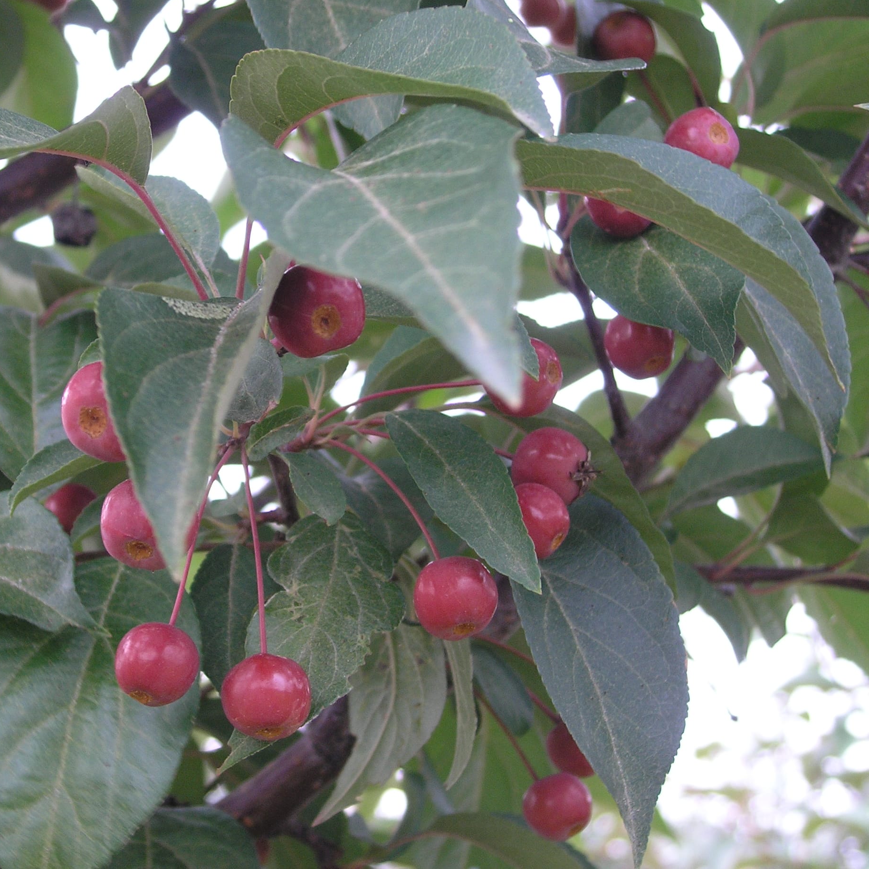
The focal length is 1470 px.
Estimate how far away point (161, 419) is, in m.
0.208
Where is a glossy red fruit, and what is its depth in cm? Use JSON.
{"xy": [90, 415], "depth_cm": 24.8}
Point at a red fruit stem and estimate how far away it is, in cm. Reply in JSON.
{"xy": [256, 548], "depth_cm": 28.3}
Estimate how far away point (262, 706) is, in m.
0.263
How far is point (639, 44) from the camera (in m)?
0.361
